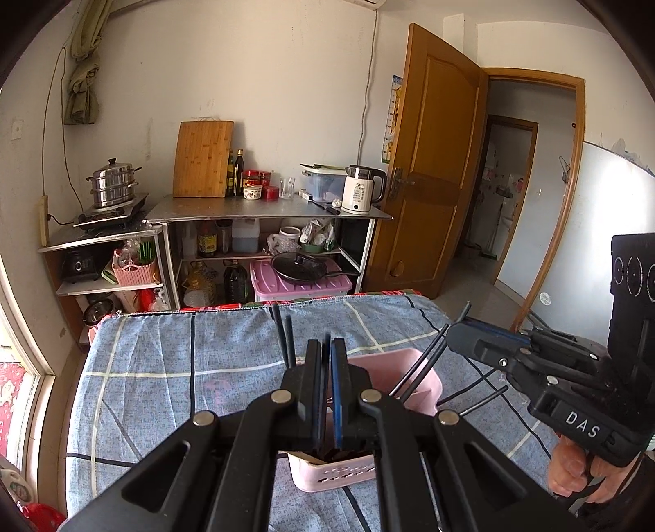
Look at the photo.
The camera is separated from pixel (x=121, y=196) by 32.6 in.
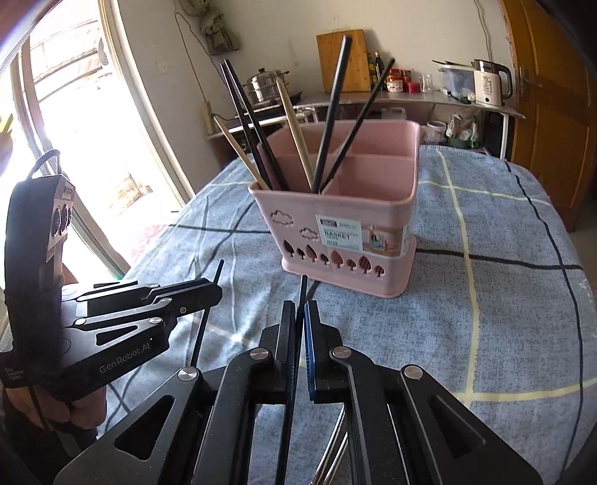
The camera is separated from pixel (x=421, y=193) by 12.1 in.
